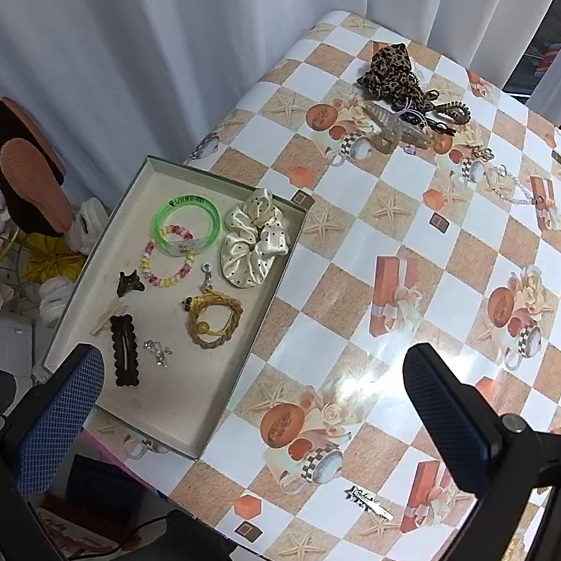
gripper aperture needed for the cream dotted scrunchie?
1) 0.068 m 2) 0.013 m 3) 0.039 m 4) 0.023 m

1

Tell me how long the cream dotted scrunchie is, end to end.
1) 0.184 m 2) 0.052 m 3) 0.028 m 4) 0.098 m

4

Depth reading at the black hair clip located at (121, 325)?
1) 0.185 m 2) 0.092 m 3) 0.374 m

3

